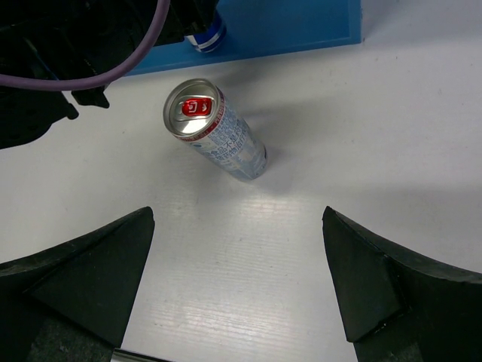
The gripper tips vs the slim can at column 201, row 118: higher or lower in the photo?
lower

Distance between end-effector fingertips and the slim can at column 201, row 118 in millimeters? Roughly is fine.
about 105 mm

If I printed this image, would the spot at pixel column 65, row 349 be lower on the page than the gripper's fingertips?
yes

